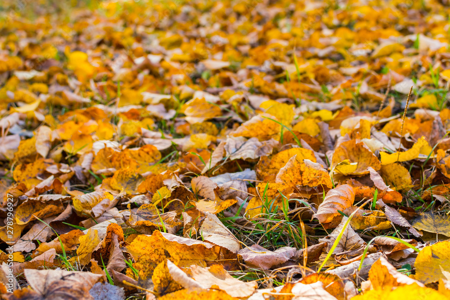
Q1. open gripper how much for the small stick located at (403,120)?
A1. 0.3cm

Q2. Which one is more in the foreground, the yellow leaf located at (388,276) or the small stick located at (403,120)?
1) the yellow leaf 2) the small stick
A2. 1

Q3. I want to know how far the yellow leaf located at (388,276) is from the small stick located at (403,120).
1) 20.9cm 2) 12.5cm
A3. 1

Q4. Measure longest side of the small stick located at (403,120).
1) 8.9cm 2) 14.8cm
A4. 1

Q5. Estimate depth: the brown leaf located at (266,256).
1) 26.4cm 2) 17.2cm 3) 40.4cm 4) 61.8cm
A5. 3

